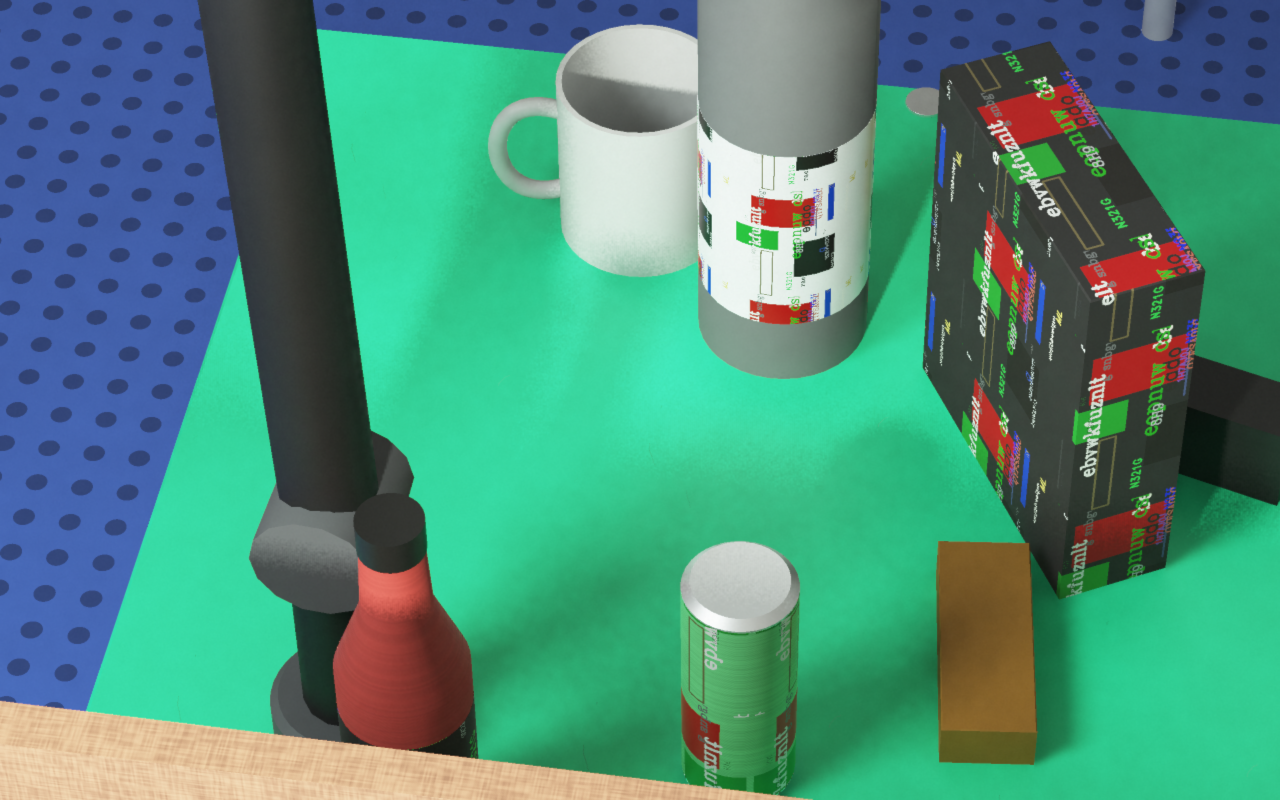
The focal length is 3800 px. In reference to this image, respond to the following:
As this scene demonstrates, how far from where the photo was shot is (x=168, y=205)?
10.853 ft

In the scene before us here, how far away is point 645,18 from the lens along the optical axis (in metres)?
3.471

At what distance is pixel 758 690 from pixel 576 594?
180 mm

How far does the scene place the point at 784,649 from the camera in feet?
5.536

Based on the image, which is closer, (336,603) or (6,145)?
(336,603)

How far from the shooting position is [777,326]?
192.3 cm

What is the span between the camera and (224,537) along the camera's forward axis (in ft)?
6.169

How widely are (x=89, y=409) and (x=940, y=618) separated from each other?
146.6 centimetres

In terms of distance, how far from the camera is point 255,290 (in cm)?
155.6

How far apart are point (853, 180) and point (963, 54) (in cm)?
158.8

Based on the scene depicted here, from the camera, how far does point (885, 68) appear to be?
3420 mm

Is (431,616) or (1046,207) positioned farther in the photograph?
(1046,207)

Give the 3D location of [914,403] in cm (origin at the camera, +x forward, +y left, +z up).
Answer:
(193.7, -14.0, -0.2)

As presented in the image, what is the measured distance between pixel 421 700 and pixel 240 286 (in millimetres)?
438

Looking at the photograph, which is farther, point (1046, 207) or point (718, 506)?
point (718, 506)

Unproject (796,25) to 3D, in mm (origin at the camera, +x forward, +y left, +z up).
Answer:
(1780, -73, 175)

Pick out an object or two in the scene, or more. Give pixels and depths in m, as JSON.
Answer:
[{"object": "block", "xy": [985, 653], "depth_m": 1.791}, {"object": "box", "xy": [1059, 317], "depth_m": 1.740}]

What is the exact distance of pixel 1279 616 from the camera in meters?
1.837
